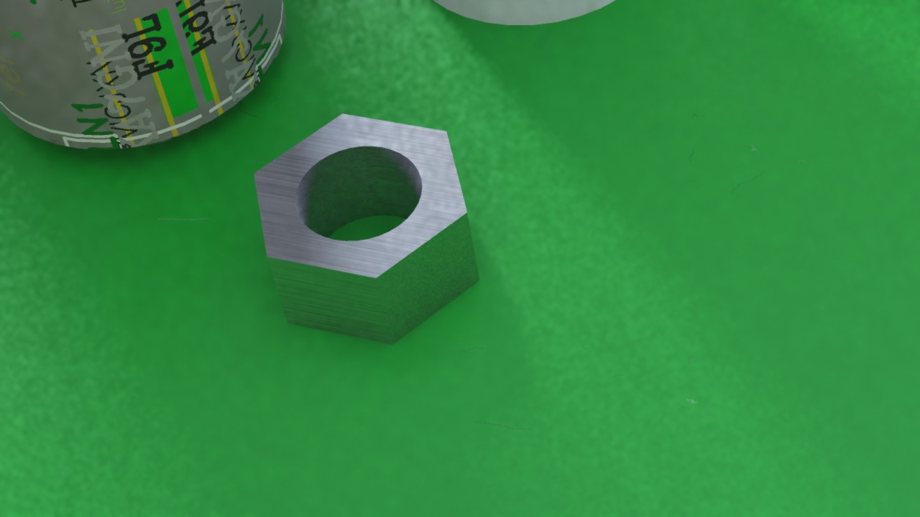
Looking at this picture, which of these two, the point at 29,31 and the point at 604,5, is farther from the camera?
the point at 604,5

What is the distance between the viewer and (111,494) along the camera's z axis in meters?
0.35

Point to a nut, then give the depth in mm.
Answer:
(348, 191), 384 mm

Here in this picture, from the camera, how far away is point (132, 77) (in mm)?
390

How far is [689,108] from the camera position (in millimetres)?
400

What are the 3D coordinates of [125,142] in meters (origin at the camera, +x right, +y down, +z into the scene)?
(-0.070, -0.024, 0.403)

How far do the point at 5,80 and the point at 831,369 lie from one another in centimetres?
17.9

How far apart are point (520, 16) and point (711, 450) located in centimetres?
12.1

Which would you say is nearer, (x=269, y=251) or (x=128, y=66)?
(x=269, y=251)

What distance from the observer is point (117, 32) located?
38.1cm

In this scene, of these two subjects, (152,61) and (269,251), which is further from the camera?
(152,61)

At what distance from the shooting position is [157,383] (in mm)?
370

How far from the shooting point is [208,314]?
37.9 centimetres

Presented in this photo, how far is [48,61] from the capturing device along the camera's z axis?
0.39 metres

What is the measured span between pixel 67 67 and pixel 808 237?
0.15m

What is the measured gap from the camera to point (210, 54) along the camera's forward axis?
0.40 m

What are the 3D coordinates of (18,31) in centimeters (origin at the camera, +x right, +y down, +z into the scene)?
(-8.8, -4.5, 38.2)

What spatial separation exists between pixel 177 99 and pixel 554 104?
0.259ft
